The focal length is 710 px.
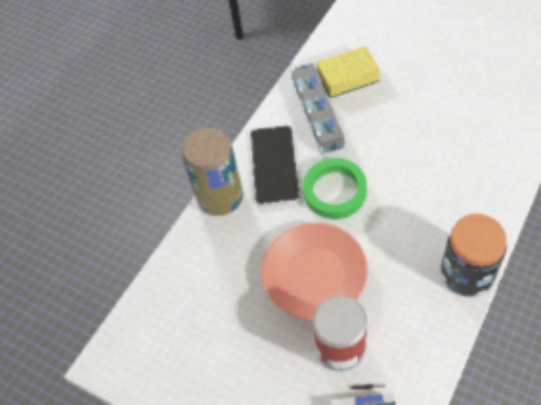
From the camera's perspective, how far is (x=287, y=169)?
121.1 centimetres

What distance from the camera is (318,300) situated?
1.089 m

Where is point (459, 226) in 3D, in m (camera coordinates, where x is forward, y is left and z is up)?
(0.998, -0.271, -0.035)

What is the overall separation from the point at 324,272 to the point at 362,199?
0.136m

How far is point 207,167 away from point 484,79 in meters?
0.567

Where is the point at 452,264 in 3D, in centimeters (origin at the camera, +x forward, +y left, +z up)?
(101.4, -26.3, -9.1)

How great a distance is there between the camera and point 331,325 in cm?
95.6

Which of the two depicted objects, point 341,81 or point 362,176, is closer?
point 362,176

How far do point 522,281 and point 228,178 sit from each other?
1.006 m

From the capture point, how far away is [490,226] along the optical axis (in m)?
0.993

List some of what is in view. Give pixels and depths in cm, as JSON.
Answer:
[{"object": "jar", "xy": [213, 170], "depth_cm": 107.1}, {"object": "sponge", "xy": [348, 71], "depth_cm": 127.2}]

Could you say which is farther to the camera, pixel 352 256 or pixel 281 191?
pixel 281 191

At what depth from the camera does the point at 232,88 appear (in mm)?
2181

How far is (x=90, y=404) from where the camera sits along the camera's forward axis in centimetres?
173.4

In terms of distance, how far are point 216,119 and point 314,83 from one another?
894 millimetres

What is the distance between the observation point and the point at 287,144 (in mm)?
1237

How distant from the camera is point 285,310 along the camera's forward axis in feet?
3.494
